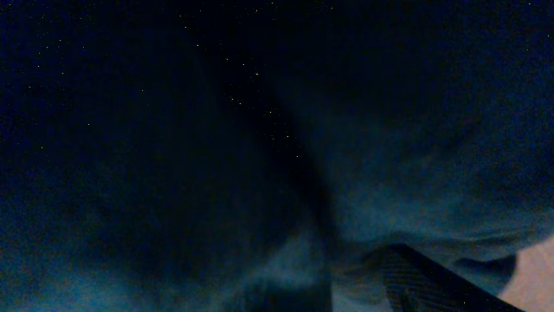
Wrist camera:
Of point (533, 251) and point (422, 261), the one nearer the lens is point (422, 261).
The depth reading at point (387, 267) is 94 mm.
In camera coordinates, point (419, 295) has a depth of 74 mm.
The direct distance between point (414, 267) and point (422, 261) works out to 3 mm.
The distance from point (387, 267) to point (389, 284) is 5 mm.
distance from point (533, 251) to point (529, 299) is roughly 51 mm
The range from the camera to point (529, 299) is 288 mm.
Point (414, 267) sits 76 mm from the camera.
